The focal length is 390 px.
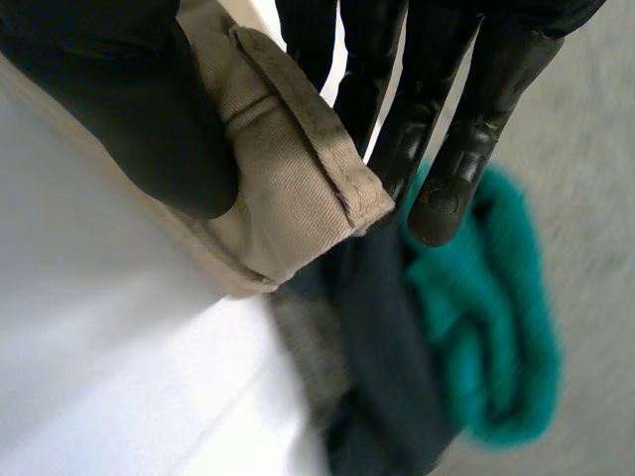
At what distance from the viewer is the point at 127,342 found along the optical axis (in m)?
0.195

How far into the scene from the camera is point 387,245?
0.229 m

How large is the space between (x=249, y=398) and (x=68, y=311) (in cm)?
12.8

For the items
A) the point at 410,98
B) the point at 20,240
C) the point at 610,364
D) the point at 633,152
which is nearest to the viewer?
the point at 410,98

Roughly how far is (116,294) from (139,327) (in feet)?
0.070

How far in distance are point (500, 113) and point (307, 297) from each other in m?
0.170

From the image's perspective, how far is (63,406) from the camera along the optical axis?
0.168m

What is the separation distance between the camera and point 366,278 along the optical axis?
23.3 cm

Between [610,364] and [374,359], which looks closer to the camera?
[374,359]

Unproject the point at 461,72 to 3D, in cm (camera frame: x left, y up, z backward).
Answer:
(-22.2, 24.4, -58.4)

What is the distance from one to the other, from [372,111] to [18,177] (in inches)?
6.10

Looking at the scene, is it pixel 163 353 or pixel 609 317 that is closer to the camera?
pixel 163 353

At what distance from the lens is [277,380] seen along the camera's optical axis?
11.16 inches

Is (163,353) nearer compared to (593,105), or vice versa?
(163,353)

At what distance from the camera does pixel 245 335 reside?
0.265 metres

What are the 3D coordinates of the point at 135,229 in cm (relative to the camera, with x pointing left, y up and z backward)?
(9.8, 0.3, -21.3)

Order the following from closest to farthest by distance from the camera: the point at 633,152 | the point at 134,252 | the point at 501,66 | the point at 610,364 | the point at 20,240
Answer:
the point at 501,66 < the point at 20,240 < the point at 134,252 < the point at 633,152 < the point at 610,364

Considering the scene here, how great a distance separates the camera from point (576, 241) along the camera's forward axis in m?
0.597

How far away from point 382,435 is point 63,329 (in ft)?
0.620

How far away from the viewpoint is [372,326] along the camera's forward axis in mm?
235

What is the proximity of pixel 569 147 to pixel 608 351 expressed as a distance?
0.344m

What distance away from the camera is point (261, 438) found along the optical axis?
258 mm

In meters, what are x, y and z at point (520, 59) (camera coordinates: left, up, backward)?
(-0.055, 0.046, -0.102)
